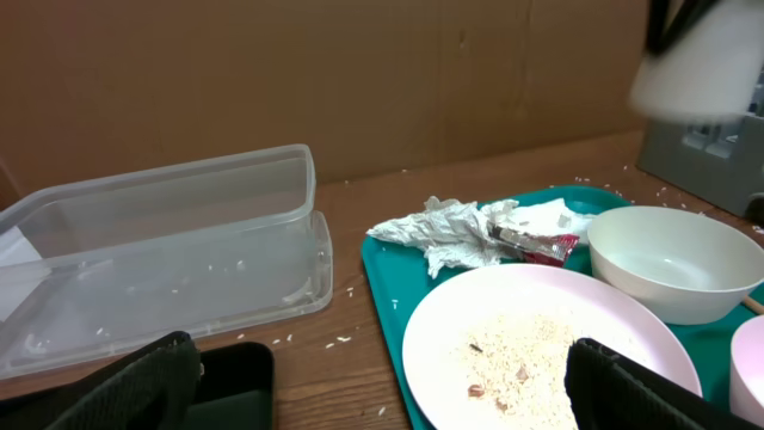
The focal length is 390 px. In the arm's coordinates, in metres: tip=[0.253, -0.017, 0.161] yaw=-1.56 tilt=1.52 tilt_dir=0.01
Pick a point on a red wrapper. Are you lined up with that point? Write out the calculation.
Red wrapper: at (542, 250)
Going straight down, the gripper lands: below the picture
Gap right in the picture ≈ 0.129 m
Gap up in the picture ≈ 0.220 m
Picture right, in the arm's axes = (cos(yaw), sin(yaw)) = (cos(-1.56), sin(-1.56)) = (0.011, -1.000)
Picture up, in the arm's axes = (-sin(yaw), cos(yaw)) = (1.000, 0.011)
Move = gap right * picture right + gap up * picture up = 0.129 * (0.011, -1.000) + 0.220 * (1.000, 0.011) = (0.221, -0.127) m
Goal = tip + move = (0.253, -0.017) + (0.221, -0.127) = (0.474, -0.144) m
Distance to move = sqrt(0.221^2 + (-0.127)^2) = 0.255 m
Lined up (within 0.02 m)? 0.255 >= 0.02, so no
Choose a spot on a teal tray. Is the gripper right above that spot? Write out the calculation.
Teal tray: at (401, 282)
Going straight down, the gripper lands: below the picture
Gap right in the picture ≈ 0.002 m
Gap up in the picture ≈ 0.232 m
Picture right, in the arm's axes = (cos(yaw), sin(yaw)) = (cos(-1.56), sin(-1.56)) = (0.011, -1.000)
Picture up, in the arm's axes = (-sin(yaw), cos(yaw)) = (1.000, 0.011)
Move = gap right * picture right + gap up * picture up = 0.002 * (0.011, -1.000) + 0.232 * (1.000, 0.011) = (0.232, 0.001) m
Goal = tip + move = (0.253, -0.017) + (0.232, 0.001) = (0.485, -0.016) m
Distance to move = sqrt(0.232^2 + 0.001^2) = 0.232 m
Lined up (within 0.02 m)? 0.232 >= 0.02, so no
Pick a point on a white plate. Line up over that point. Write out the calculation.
White plate: at (510, 288)
Going straight down, the gripper lands: below the picture
Gap right in the picture ≈ 0.094 m
Gap up in the picture ≈ 0.192 m
Picture right, in the arm's axes = (cos(yaw), sin(yaw)) = (cos(-1.56), sin(-1.56)) = (0.011, -1.000)
Picture up, in the arm's axes = (-sin(yaw), cos(yaw)) = (1.000, 0.011)
Move = gap right * picture right + gap up * picture up = 0.094 * (0.011, -1.000) + 0.192 * (1.000, 0.011) = (0.193, -0.092) m
Goal = tip + move = (0.253, -0.017) + (0.193, -0.092) = (0.446, -0.109) m
Distance to move = sqrt(0.193^2 + (-0.092)^2) = 0.214 m
Already lined up (within 0.02 m)? 0.214 >= 0.02, so no
